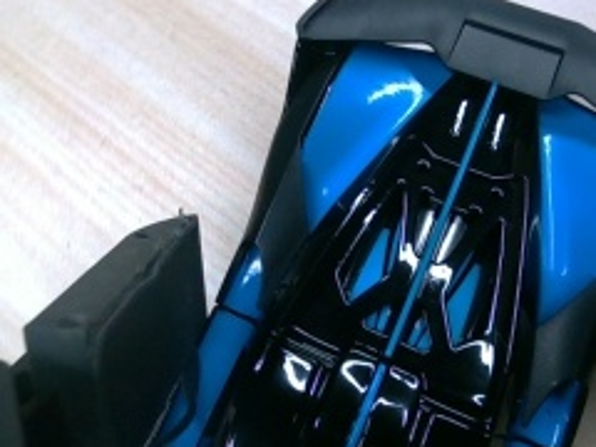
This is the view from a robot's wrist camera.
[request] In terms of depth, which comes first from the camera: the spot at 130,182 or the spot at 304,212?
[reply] the spot at 304,212
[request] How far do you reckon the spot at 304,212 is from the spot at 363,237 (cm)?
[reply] approximately 1.0 centimeters
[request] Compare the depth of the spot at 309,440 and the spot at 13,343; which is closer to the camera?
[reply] the spot at 309,440
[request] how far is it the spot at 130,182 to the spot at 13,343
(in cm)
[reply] approximately 4.4 centimeters
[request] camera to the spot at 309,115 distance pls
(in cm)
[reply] approximately 8.3 centimeters
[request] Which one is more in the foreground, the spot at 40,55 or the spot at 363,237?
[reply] the spot at 363,237
